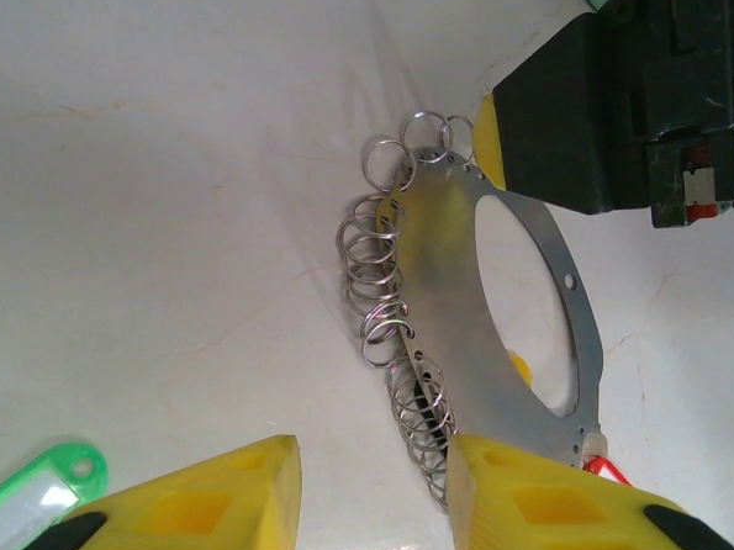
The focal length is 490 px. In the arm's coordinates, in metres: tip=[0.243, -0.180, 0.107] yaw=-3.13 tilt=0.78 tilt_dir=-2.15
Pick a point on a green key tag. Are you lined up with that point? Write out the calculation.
Green key tag: at (32, 492)
Going straight down, the gripper lands at: (250, 417)
Offset right in the picture ≈ -0.064 m
Offset up in the picture ≈ -0.018 m
Picture right, in the arm's axes = (cos(yaw), sin(yaw)) = (cos(-3.13), sin(-3.13)) = (-1.000, -0.012)
Picture up, in the arm's axes = (-sin(yaw), cos(yaw)) = (0.012, -1.000)
Move = offset right × picture right + offset up × picture up = -0.064 × (-1.000, -0.012) + (-0.018) × (0.012, -1.000) = (0.064, 0.019) m
Target = tip + move = (0.243, -0.180) + (0.064, 0.019) = (0.307, -0.161) m
Length of the move = √(0.064² + 0.019²) = 0.067 m
Lined up (within 0.02 m)? 0.067 ≥ 0.02, so no
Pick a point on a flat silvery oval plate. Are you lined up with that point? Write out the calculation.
Flat silvery oval plate: at (445, 274)
Going straight down, the gripper lands at: (250, 417)
Offset right in the picture ≈ 0.086 m
Offset up in the picture ≈ 0.058 m
Picture right, in the arm's axes = (cos(yaw), sin(yaw)) = (cos(-3.13), sin(-3.13)) = (-1.000, -0.012)
Picture up, in the arm's axes = (-sin(yaw), cos(yaw)) = (0.012, -1.000)
Move = offset right × picture right + offset up × picture up = 0.086 × (-1.000, -0.012) + 0.058 × (0.012, -1.000) = (-0.085, -0.059) m
Target = tip + move = (0.243, -0.180) + (-0.085, -0.059) = (0.158, -0.239) m
Length of the move = √((-0.085)² + (-0.059)²) = 0.103 m
Lined up (within 0.02 m)? 0.103 ≥ 0.02, so no
